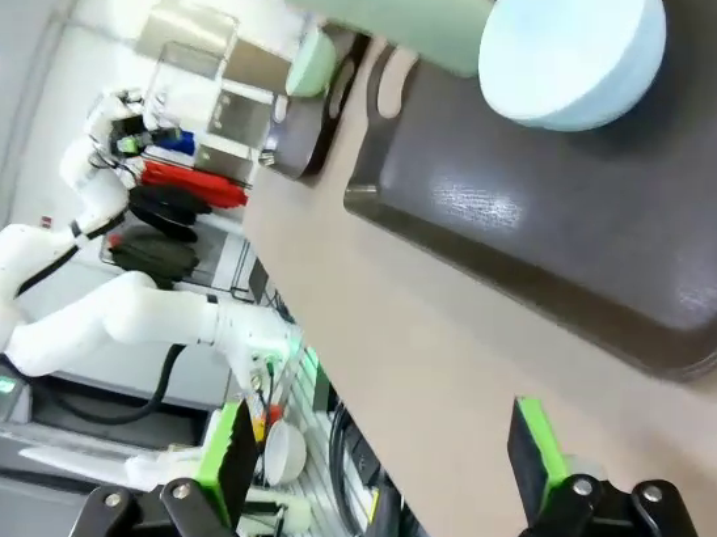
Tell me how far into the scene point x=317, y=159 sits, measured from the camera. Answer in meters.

0.64

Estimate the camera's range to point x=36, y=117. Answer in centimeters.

352

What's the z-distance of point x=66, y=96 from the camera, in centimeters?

358

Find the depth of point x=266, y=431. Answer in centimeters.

88

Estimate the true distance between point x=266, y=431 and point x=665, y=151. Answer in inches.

34

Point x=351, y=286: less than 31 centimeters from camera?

No.

